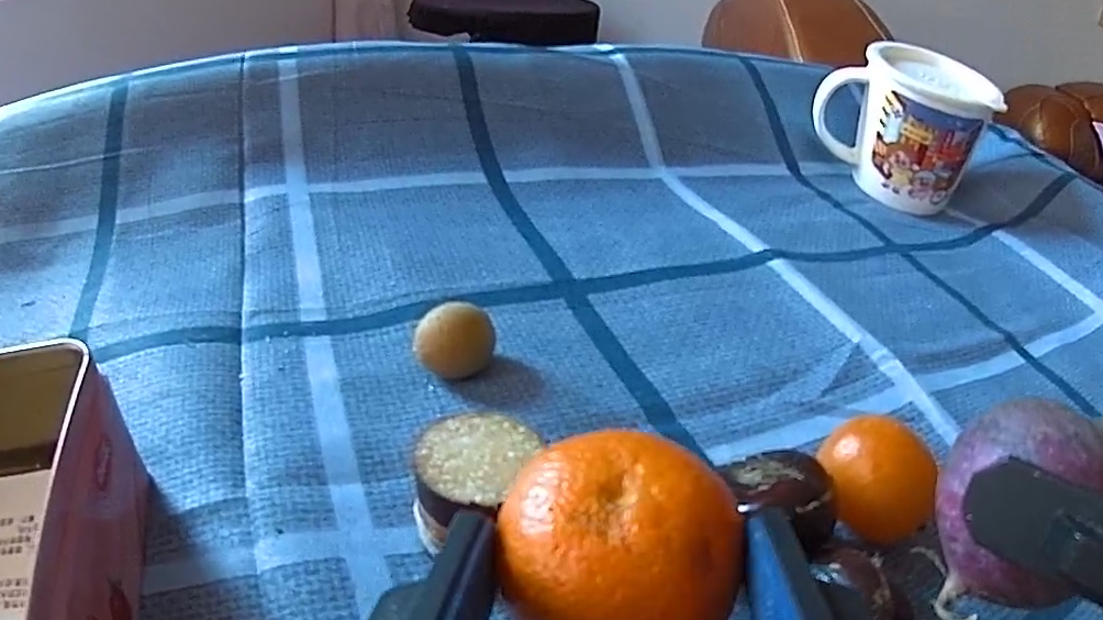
Q: Width across the small yellow-brown fruit near (453, 340), please.
A: 2.8 centimeters
Q: How far off is the small yellow-brown fruit near (453, 340) from whoever took this picture?
A: 21.7 centimeters
